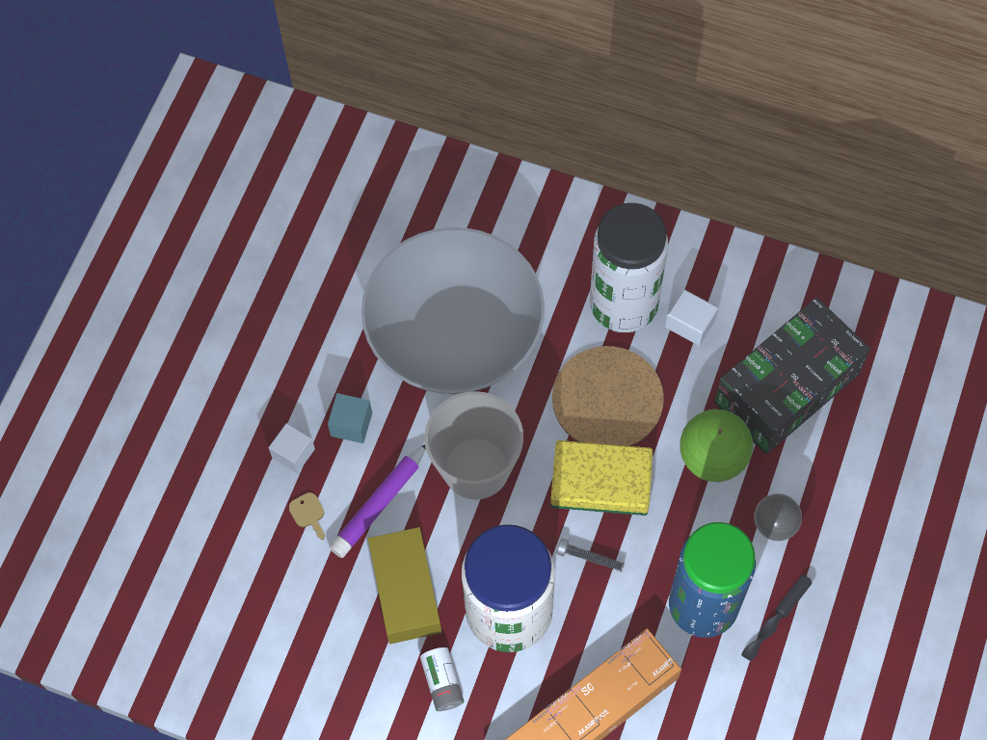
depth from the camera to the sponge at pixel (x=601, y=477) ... 1.6m
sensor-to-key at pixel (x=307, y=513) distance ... 1.7m
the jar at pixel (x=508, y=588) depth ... 1.5m
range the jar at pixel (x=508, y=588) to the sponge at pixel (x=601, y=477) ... 0.2m
